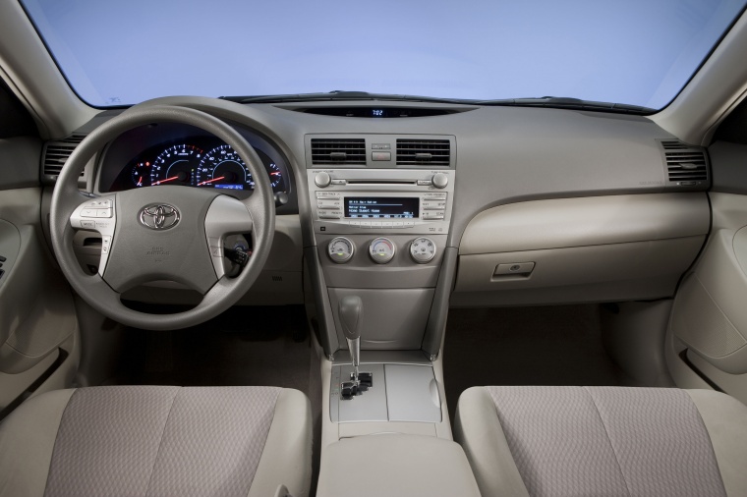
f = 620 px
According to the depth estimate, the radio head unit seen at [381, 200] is 1159 millimeters from the camera.
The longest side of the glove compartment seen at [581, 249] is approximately 503 millimeters.
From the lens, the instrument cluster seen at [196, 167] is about 1208 millimeters away.
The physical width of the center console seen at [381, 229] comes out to 249 millimeters.
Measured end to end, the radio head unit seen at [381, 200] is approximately 263 millimeters.
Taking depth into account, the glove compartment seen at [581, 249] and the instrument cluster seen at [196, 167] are 772 millimeters apart.
